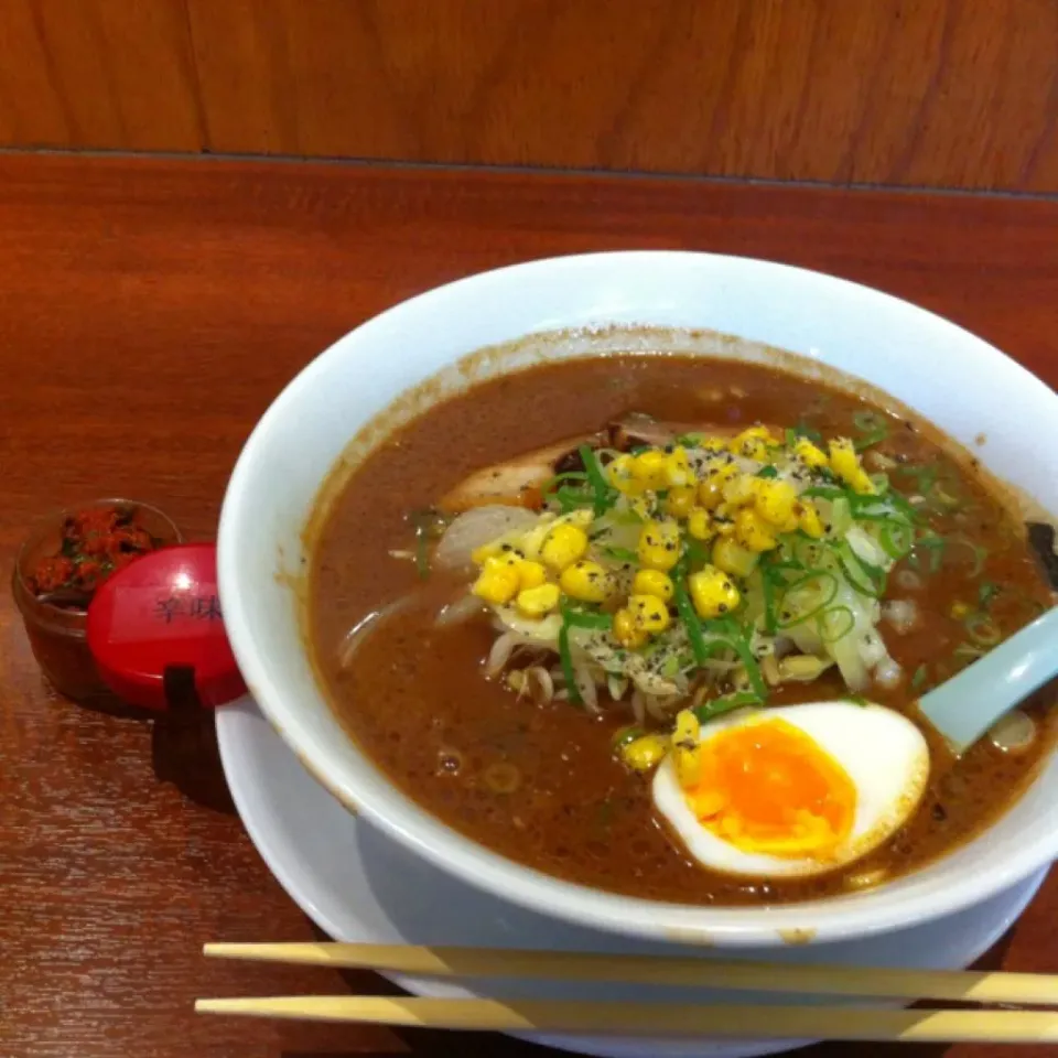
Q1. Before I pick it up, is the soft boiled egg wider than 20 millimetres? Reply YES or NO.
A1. YES

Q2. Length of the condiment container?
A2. 45 millimetres

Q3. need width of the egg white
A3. 36 millimetres

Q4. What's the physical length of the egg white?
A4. 57 millimetres

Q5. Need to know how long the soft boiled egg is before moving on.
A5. 58 millimetres

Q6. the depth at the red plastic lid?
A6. 353 millimetres

